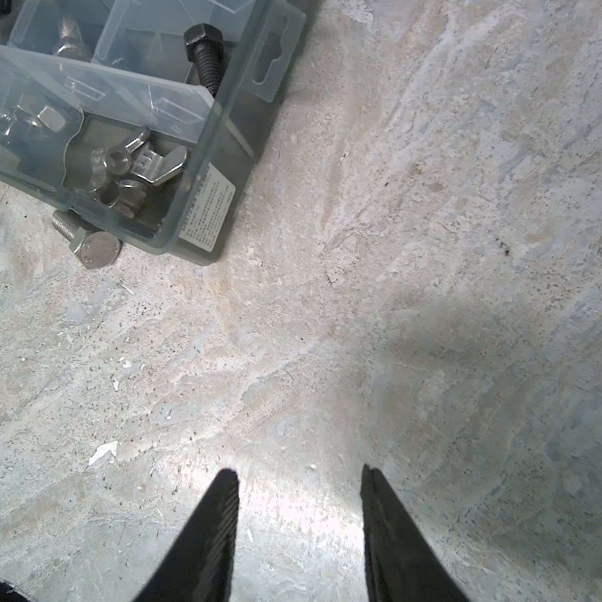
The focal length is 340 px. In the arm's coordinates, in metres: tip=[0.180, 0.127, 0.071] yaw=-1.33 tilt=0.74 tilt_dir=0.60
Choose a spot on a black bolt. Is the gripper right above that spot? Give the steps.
Black bolt: pixel (202, 37)
Going straight down, the gripper lands at: (336, 440)
Gap right in the image ≈ -0.065 m
Gap up in the image ≈ 0.202 m
Image right, in the arm's axes = (cos(yaw), sin(yaw)) = (cos(-1.33), sin(-1.33)) = (0.238, -0.971)
Image up, in the arm's axes = (-sin(yaw), cos(yaw)) = (0.971, 0.238)
Move = gap right * image right + gap up * image up = -0.065 * (0.238, -0.971) + 0.202 * (0.971, 0.238) = (0.181, 0.111) m
Goal = tip + move = (0.180, 0.127) + (0.181, 0.111) = (0.361, 0.238) m
Length of the move = sqrt(0.181^2 + 0.111^2) = 0.212 m
Lined up (within 0.02 m)? 0.212 >= 0.02, so no
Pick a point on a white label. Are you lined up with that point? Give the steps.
White label: pixel (206, 217)
Going straight down, the gripper lands at: (336, 440)
Gap right in the image ≈ -0.055 m
Gap up in the image ≈ 0.098 m
Image right, in the arm's axes = (cos(yaw), sin(yaw)) = (cos(-1.33), sin(-1.33)) = (0.238, -0.971)
Image up, in the arm's axes = (-sin(yaw), cos(yaw)) = (0.971, 0.238)
Move = gap right * image right + gap up * image up = -0.055 * (0.238, -0.971) + 0.098 * (0.971, 0.238) = (0.082, 0.077) m
Goal = tip + move = (0.180, 0.127) + (0.082, 0.077) = (0.262, 0.204) m
Length of the move = sqrt(0.082^2 + 0.077^2) = 0.112 m
Lined up (within 0.02 m)? 0.112 >= 0.02, so no
